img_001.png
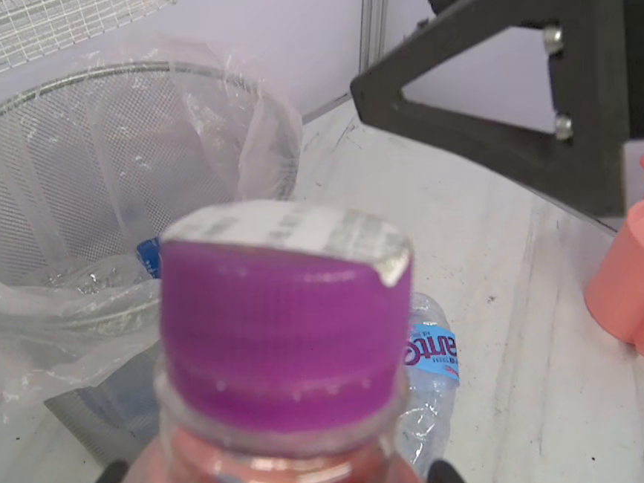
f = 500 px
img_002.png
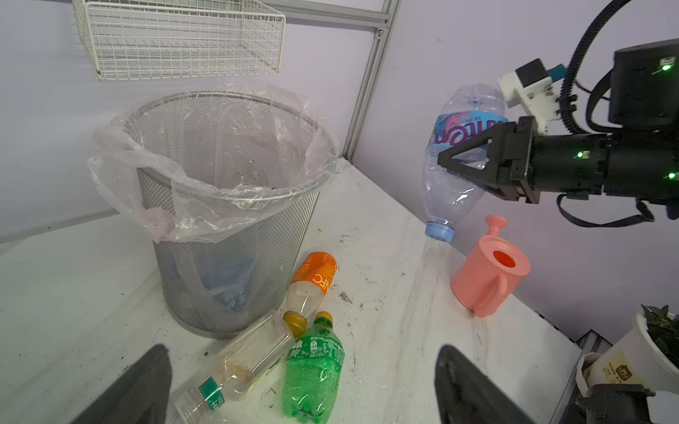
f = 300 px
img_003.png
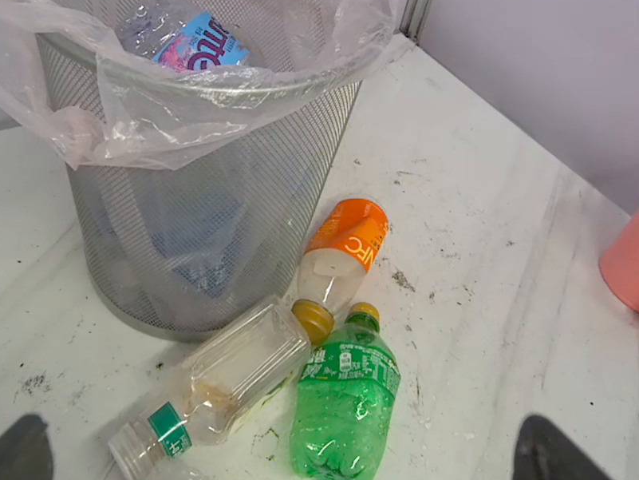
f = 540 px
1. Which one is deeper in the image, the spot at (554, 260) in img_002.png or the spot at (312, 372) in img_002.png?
the spot at (554, 260) in img_002.png
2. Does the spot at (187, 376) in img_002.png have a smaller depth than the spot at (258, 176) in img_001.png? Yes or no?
no
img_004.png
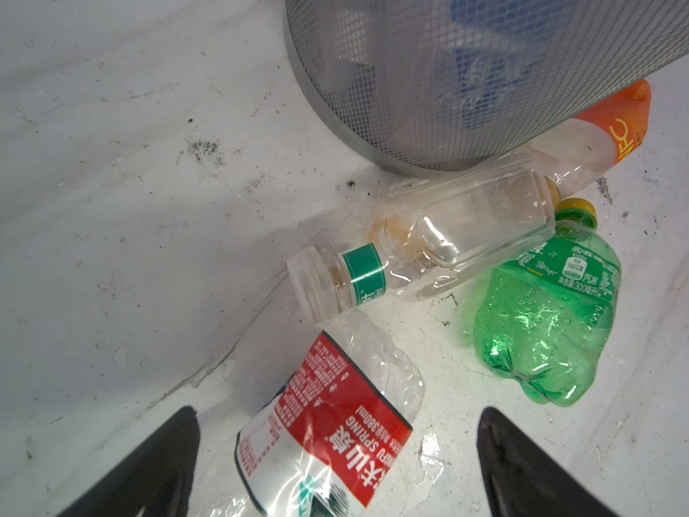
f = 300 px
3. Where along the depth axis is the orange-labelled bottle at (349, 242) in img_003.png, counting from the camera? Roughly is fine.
534mm
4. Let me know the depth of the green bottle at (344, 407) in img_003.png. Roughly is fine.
444mm
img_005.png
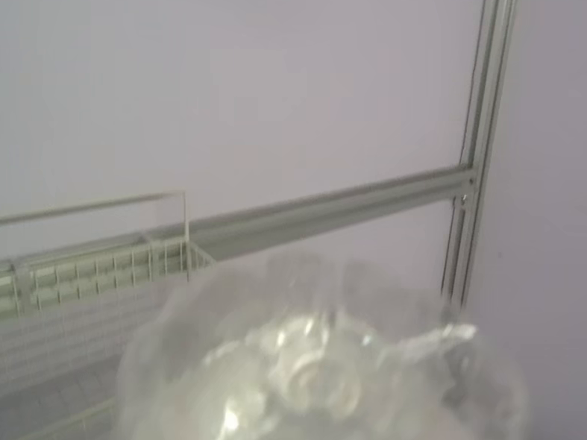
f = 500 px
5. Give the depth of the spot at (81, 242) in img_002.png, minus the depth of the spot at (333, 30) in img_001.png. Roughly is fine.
-322mm
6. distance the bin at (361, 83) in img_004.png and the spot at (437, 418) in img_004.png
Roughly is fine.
205mm
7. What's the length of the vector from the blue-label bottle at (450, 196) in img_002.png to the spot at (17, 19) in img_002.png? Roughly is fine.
618mm
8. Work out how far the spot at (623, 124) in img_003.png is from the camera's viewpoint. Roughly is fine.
760mm
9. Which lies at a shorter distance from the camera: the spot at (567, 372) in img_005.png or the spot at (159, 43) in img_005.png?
the spot at (159, 43) in img_005.png
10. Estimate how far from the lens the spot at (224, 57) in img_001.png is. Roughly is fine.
388mm
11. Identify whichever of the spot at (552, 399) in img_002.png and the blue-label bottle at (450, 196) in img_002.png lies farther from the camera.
the spot at (552, 399) in img_002.png
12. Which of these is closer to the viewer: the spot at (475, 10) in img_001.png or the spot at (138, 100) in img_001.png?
the spot at (475, 10) in img_001.png
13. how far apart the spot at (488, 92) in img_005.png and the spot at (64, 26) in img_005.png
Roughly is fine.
508mm
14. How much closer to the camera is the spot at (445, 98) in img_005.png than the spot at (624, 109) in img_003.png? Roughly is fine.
122mm
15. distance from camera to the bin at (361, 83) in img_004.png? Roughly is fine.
170mm
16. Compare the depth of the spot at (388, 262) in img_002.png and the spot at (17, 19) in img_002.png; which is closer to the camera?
the spot at (17, 19) in img_002.png
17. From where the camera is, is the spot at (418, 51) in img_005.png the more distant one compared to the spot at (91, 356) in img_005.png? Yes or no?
yes
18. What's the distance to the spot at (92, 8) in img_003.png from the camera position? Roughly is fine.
410mm
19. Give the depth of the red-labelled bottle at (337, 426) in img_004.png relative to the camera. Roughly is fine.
133mm
